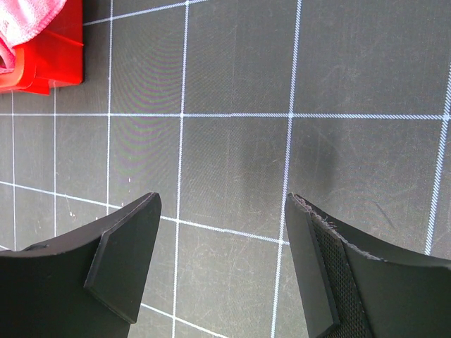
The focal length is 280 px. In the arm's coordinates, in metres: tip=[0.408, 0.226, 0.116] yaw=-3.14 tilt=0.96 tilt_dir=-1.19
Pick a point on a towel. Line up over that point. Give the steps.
Towel: at (24, 17)
Spot straight below the gripper: (276, 188)
Gap right in the image: about -0.203 m
Gap up in the image: about 0.150 m
Image right, in the arm's axes = (cos(yaw), sin(yaw)) = (cos(-3.14), sin(-3.14)) = (-1.000, -0.002)
Image up, in the arm's axes = (-sin(yaw), cos(yaw)) = (0.002, -1.000)
Move = gap right * image right + gap up * image up = -0.203 * (-1.000, -0.002) + 0.150 * (0.002, -1.000) = (0.203, -0.150) m
New position = tip + move = (0.408, 0.226) + (0.203, -0.150) = (0.611, 0.076) m
Length of the move = sqrt(0.203^2 + (-0.150)^2) = 0.252 m
Lined up already (within 0.02 m)? 0.252 >= 0.02, so no
